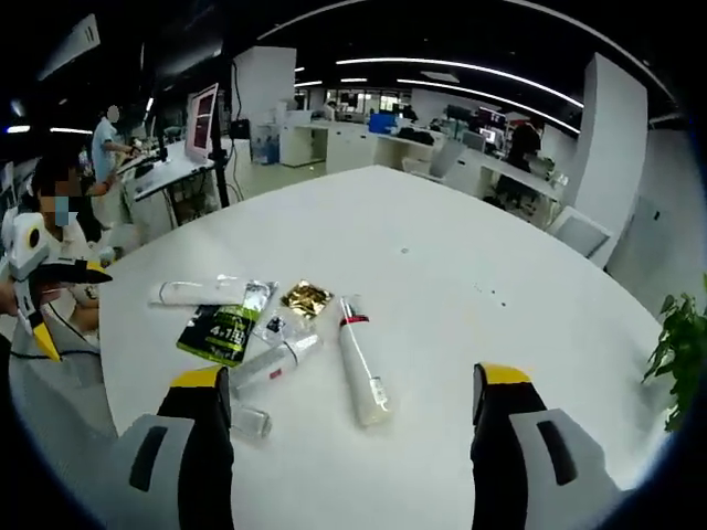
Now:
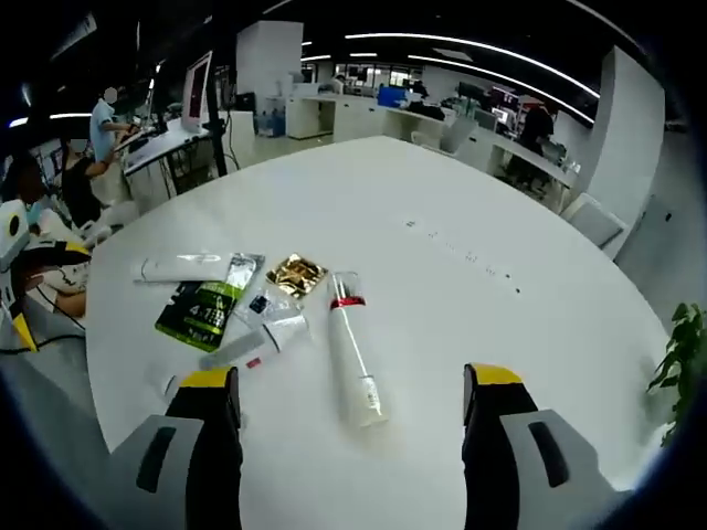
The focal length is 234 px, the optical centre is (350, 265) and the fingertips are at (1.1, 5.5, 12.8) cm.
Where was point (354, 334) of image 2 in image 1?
[360, 346]
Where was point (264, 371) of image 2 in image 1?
[286, 380]
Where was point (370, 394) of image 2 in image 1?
[377, 392]
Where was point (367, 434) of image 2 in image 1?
[375, 429]
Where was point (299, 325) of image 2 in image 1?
[314, 341]
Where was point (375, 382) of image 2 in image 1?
[380, 383]
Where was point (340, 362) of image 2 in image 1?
[351, 370]
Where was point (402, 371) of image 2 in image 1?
[403, 376]
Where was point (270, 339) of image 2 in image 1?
[290, 354]
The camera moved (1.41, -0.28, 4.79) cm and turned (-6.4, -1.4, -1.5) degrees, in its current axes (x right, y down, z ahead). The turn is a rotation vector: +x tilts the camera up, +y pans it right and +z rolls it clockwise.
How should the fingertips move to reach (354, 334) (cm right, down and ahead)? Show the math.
Match in image 1: (360, 346)
Lens distortion: too large to triangulate
Depth by eye ≈ 21.3 cm
Right of the camera = (x − centre x) × depth / focal length = (354 − 350) × 21.3 / 234 = 0.4 cm
Down from the camera = (y − centre y) × depth / focal length = (334 − 265) × 21.3 / 234 = 6.3 cm
Offset = (right, down, depth) − fingertips = (0.4, 6.3, 21.3) − (1.1, 5.5, 12.8) = (-0.7, 0.8, 8.5) cm
If I closed now, would that point be between the fingertips? no
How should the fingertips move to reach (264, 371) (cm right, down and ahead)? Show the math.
Match in image 1: (286, 380)
Lens distortion: significant, but it mostly cancels in the depth
Corrected for the turn = (286, 380) rotated by (6.4, 1.4, 1.5) degrees = (292, 347)
Shift in x = 292 − 264 = 28 px
Pixels from centre = 292 − 350 = -58 px
Depth = (focal length × move right − pixels from centre × move ahead) / shift = (234 × 1.41 − (-58) × 4.79) / 28 = (329.94 − (-277.82)) / 28 = 607.76 / 28 = 21.7 cm
Right of the camera ≈ -9.0 cm
Down from the camera ≈ 11.2 cm
Offset = (right, down, depth) − fingertips = (-9.0, 11.2, 21.7) − (1.1, 5.5, 12.8) = (-10.1, 5.7, 8.9) cm
If I closed now, would that point be between the fingertips? no
